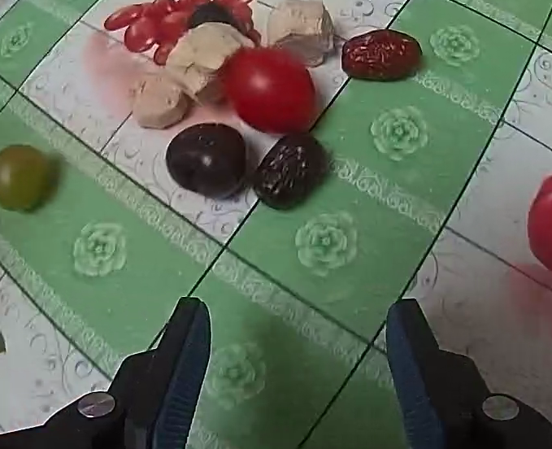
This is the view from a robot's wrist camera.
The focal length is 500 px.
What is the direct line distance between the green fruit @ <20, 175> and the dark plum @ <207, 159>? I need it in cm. 7.8 centimeters
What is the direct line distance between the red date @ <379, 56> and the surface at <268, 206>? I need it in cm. 6.8 centimeters
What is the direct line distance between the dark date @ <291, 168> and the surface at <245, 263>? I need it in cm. 3.5 centimeters
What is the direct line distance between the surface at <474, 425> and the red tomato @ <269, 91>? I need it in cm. 12.0 centimeters
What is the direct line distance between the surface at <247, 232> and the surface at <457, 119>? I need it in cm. 8.7 centimeters
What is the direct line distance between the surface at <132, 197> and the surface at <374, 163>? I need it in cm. 8.9 centimeters
